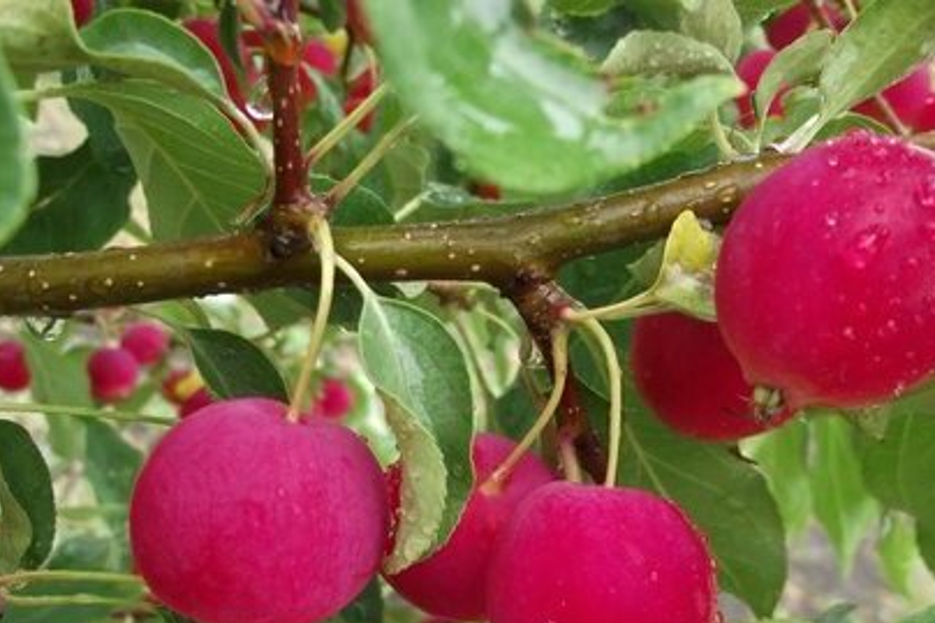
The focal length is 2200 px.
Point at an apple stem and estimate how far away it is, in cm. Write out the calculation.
Position in the image: (318, 316)
Opposite edges: (297, 420), (329, 225)
Apparent size = sqrt((329 - 297)**2 + (420 - 225)**2) = 198 px
True size ~ 2.3 cm
Distance from the camera = focal length * true size / apparent size = 2200 * 2.3 / 198 = 25.6 cm
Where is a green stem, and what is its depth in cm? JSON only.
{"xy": [70, 411], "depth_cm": 31.4}
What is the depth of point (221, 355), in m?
0.315
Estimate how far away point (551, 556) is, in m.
0.251
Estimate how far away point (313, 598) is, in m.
0.247
